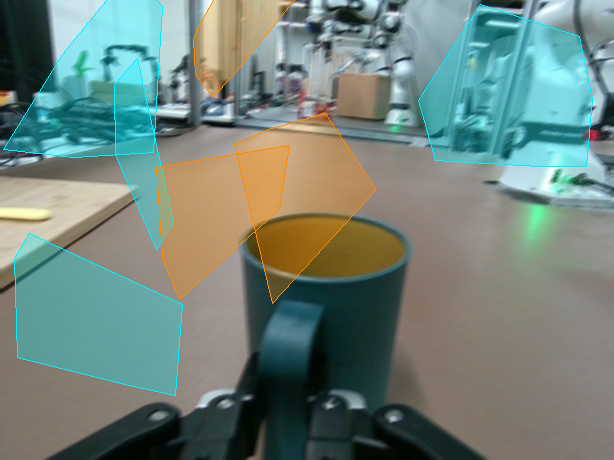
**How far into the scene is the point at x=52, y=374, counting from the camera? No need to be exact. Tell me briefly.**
The point at x=52, y=374 is at a depth of 21 centimetres.

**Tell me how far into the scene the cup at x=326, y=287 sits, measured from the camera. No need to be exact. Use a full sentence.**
The distance from the camera to the cup at x=326, y=287 comes out to 15 centimetres.

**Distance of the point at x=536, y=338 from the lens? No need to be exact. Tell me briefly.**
The point at x=536, y=338 sits 28 centimetres from the camera.

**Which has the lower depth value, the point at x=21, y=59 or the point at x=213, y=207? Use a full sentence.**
Of the point at x=21, y=59 and the point at x=213, y=207, the one in front from the camera's view is the point at x=213, y=207.

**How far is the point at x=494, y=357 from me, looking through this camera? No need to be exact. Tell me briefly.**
The depth of the point at x=494, y=357 is 26 centimetres.

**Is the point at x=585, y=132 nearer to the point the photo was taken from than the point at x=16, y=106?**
Yep

